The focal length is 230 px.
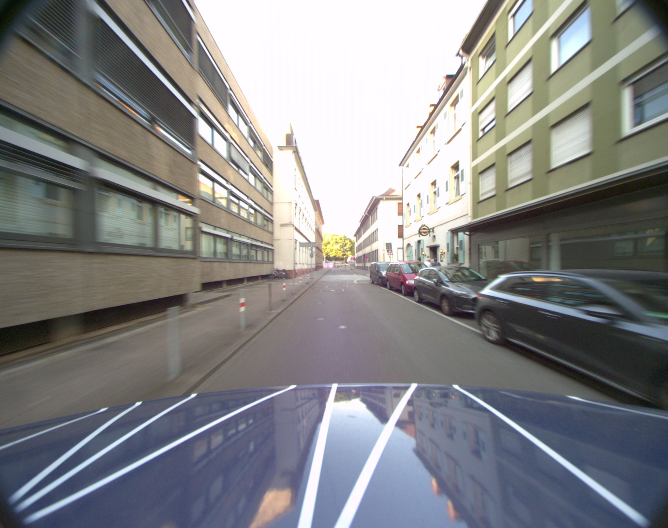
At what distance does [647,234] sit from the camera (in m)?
9.08

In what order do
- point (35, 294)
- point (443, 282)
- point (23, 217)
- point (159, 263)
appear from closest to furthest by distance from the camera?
point (35, 294)
point (159, 263)
point (443, 282)
point (23, 217)

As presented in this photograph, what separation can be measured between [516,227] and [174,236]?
89.5 feet

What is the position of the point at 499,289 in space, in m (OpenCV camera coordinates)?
(3.18, 0.44, 4.54)

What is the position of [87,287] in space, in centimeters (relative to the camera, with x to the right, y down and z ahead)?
(-453, 38, 429)

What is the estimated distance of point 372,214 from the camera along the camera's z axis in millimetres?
44332

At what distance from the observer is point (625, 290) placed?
2877 millimetres

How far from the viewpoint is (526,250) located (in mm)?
11774

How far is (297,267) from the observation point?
90.0ft

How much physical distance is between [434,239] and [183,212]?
15.2 metres

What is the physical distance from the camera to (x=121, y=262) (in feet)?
16.3

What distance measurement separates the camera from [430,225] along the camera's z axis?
1703cm

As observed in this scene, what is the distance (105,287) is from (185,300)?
3108mm

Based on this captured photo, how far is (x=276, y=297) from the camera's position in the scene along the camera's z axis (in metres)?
11.7

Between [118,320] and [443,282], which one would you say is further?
[443,282]

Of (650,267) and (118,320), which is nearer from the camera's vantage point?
(118,320)

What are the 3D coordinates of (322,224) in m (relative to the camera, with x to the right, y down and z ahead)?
(-4.33, -13.60, 76.32)

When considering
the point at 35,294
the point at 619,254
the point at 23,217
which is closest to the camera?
the point at 35,294

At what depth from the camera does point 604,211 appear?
19.7ft

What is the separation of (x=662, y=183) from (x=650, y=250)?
7.54m

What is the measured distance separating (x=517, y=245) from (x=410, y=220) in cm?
1055

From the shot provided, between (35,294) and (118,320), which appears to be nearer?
(35,294)

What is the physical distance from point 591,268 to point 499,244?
4.18m
